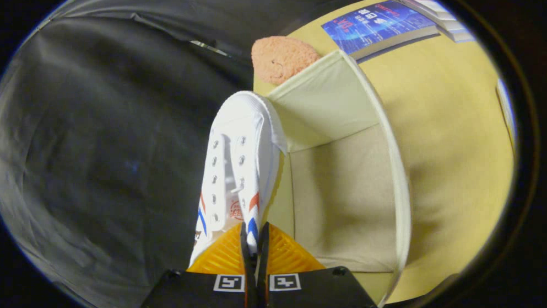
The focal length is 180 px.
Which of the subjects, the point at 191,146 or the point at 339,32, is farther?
the point at 191,146

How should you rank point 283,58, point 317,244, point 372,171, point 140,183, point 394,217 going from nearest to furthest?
point 394,217
point 372,171
point 317,244
point 283,58
point 140,183

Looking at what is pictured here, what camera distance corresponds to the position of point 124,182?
1.068 feet

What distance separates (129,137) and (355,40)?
0.57 metres

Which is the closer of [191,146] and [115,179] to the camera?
[115,179]

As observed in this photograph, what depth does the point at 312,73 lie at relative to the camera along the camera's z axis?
0.14 metres

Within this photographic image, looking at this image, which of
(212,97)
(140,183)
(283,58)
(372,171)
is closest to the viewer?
(372,171)

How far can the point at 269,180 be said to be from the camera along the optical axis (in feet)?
0.42

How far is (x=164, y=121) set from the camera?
1.378 feet

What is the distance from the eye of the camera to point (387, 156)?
22.7 centimetres

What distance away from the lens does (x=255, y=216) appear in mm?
113

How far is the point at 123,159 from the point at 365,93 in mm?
502

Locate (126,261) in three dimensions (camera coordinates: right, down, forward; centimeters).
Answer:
(-36.6, 31.9, 25.9)

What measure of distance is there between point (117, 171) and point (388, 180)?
0.55 meters

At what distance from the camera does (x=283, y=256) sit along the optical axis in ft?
0.29

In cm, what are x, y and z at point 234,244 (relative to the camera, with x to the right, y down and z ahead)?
(-2.3, 6.6, 10.0)

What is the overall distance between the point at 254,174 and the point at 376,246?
0.23m

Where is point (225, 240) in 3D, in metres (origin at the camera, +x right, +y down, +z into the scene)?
(-0.030, 0.065, 0.104)

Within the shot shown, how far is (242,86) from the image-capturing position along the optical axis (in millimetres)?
635

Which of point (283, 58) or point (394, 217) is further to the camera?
point (283, 58)

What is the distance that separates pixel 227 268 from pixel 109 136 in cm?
46.9

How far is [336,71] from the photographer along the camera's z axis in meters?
0.14

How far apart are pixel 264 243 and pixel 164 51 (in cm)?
67.4
